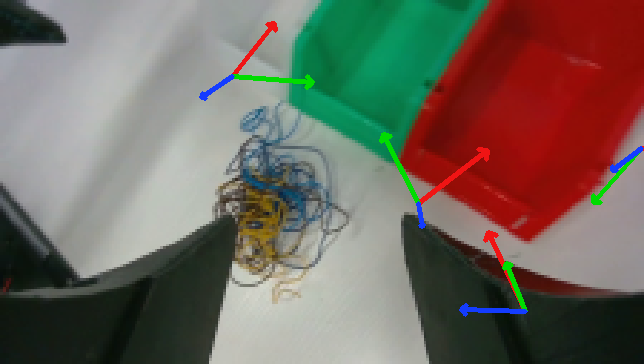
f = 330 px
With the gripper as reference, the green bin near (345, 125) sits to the right.
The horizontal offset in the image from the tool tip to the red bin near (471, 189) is one hundred twenty millimetres to the right.
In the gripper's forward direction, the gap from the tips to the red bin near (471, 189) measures seventy-six millimetres.
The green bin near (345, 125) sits three hundred millimetres from the camera.
